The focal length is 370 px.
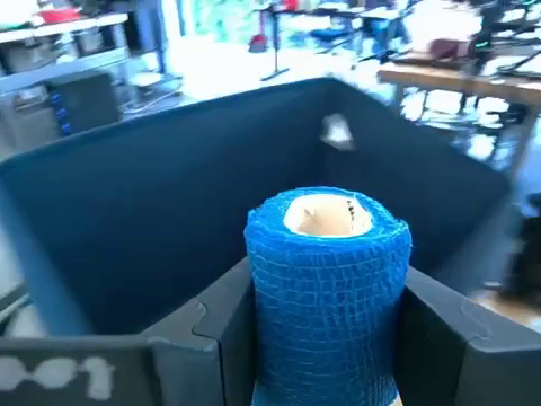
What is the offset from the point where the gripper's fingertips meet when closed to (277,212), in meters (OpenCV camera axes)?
(-0.014, -0.018, -0.020)

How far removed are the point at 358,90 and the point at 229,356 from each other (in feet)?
1.398

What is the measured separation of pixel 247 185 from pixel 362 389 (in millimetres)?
376

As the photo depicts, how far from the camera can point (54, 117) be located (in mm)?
3457

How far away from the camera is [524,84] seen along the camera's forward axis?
141.8 cm

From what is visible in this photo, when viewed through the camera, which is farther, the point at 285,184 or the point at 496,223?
the point at 285,184

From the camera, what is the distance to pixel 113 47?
374.5cm

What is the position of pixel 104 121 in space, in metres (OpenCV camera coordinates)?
(-1.537, -0.757, 3.460)

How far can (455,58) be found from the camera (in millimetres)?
1662

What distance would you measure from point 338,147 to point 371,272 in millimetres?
430

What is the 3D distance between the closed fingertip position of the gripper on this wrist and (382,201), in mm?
387

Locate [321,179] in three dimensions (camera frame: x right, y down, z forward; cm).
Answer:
(7.4, -3.3, 52.4)

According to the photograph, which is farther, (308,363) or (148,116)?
(148,116)

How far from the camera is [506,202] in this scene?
329mm

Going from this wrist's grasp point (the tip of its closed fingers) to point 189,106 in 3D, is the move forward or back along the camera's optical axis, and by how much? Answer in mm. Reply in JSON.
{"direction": "forward", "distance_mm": 241}

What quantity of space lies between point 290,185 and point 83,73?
347.3cm

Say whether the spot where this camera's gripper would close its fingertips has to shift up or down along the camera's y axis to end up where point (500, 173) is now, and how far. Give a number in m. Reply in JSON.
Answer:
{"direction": "up", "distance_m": 0.049}

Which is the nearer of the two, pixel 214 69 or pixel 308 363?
pixel 308 363

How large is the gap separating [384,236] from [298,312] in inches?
0.98

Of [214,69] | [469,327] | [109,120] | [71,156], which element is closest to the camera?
[469,327]

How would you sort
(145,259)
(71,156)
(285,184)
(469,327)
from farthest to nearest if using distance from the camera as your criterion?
1. (285,184)
2. (145,259)
3. (71,156)
4. (469,327)

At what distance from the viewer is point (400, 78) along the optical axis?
1672 mm

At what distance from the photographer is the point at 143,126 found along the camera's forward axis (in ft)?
1.091

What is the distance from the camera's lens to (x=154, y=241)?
0.405 meters

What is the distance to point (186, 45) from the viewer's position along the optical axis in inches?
193.48

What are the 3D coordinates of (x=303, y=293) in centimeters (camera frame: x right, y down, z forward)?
(0.7, 1.9, 7.7)

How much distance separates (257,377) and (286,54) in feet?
14.566
